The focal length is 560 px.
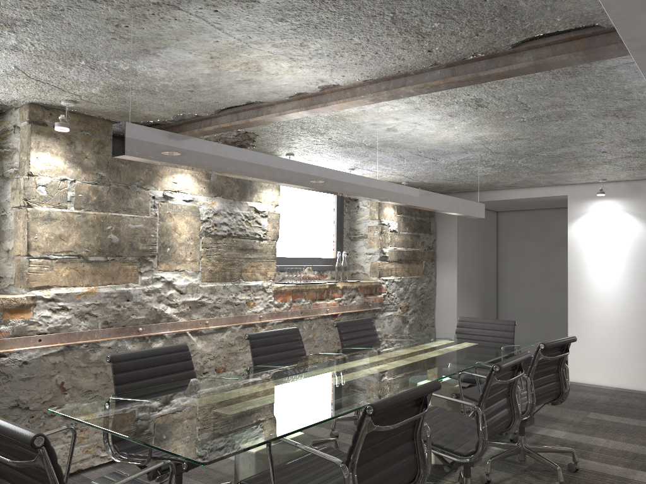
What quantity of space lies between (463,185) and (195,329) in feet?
12.0

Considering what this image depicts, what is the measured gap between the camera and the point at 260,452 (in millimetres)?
2307

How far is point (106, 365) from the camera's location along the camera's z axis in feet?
11.3

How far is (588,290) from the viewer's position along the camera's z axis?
5992 millimetres

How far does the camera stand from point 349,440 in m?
3.99

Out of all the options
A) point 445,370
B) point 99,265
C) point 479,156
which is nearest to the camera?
point 445,370

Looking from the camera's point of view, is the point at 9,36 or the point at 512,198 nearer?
the point at 9,36

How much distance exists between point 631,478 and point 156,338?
3.09 metres

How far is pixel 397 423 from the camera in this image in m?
1.86

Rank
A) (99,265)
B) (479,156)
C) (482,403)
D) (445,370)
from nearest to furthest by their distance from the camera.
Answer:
(482,403)
(445,370)
(99,265)
(479,156)

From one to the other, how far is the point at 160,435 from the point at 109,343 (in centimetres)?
184

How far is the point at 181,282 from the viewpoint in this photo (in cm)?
392

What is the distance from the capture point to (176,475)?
2.59 metres

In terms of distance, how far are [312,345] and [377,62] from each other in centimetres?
317

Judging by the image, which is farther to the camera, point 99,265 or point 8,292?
point 99,265

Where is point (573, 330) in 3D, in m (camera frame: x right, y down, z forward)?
(2.72, 0.96, 6.07)

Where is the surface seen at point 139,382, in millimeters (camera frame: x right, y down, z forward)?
(-871, 665, 2649)

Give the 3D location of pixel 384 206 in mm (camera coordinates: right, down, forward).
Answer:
(671, -389, 6103)

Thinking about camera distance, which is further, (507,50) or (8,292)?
(8,292)

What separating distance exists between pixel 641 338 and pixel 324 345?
10.6 feet

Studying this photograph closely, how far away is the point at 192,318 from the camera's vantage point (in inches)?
158

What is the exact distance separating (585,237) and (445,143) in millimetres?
2816

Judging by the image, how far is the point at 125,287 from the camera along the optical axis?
357 centimetres
